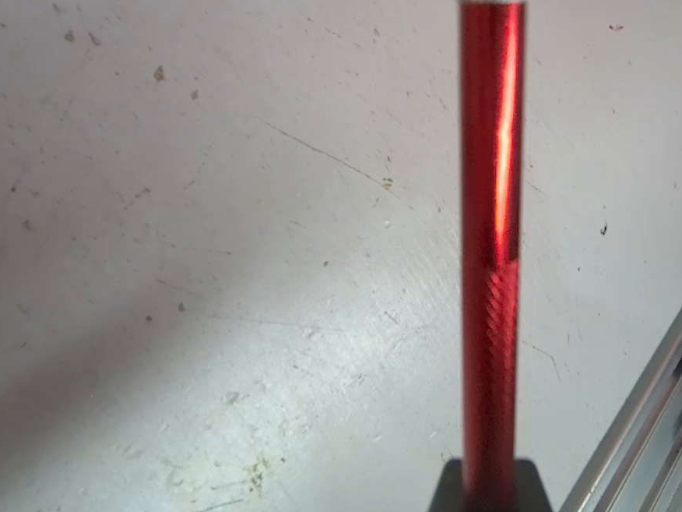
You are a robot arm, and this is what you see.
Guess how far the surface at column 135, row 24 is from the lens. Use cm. roughly 15.3 cm
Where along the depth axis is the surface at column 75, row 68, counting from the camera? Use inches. roughly 5.8 in
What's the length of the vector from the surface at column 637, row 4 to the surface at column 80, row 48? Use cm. roughly 25.0 cm
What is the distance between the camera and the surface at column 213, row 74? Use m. roughly 0.161 m
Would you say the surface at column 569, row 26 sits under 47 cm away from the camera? yes
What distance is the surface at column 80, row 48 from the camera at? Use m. roughly 0.148 m
